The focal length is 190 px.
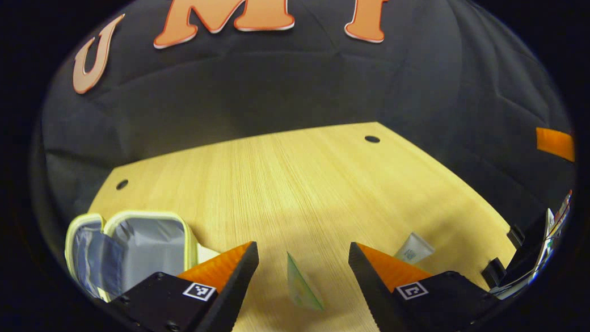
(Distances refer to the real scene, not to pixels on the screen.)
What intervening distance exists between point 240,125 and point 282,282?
0.522 m

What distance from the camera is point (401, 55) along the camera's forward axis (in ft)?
1.527

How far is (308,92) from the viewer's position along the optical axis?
20.37 inches

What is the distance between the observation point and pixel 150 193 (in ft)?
1.259

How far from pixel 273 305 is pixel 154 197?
414mm

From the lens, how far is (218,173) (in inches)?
17.86

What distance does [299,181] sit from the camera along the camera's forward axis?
0.422 metres

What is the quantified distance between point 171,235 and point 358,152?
0.541m

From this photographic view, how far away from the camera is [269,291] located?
0.200 meters

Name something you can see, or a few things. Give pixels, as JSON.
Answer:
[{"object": "white tube", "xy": [414, 247]}, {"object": "suitcase", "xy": [133, 246]}, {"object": "green sachet", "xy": [303, 283]}]

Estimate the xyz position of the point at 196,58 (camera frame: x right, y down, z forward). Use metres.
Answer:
(-0.270, -0.330, 0.353)

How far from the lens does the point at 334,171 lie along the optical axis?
45.1 cm

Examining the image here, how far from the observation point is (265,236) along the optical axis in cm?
29.2

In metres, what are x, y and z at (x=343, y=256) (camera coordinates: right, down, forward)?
(0.076, 0.165, 0.249)

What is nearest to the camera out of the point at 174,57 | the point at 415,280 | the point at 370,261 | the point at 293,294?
the point at 415,280

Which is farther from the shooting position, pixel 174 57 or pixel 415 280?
pixel 174 57

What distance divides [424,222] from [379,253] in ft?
0.883

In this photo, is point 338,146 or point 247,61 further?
point 338,146
